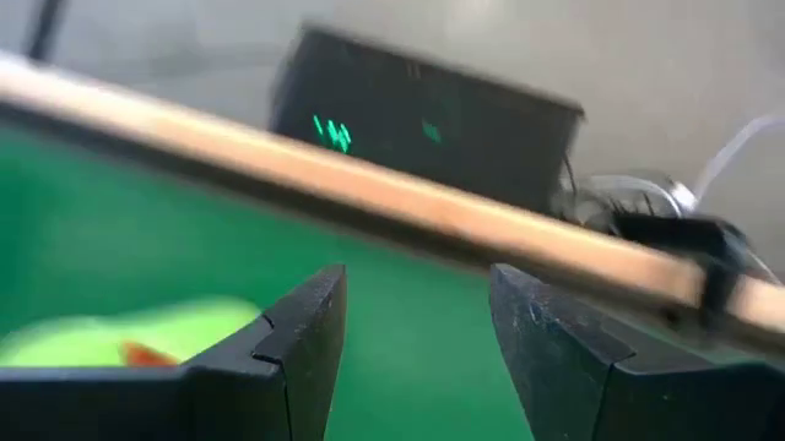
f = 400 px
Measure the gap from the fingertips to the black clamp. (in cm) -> About 22.7 centimeters straight-line.
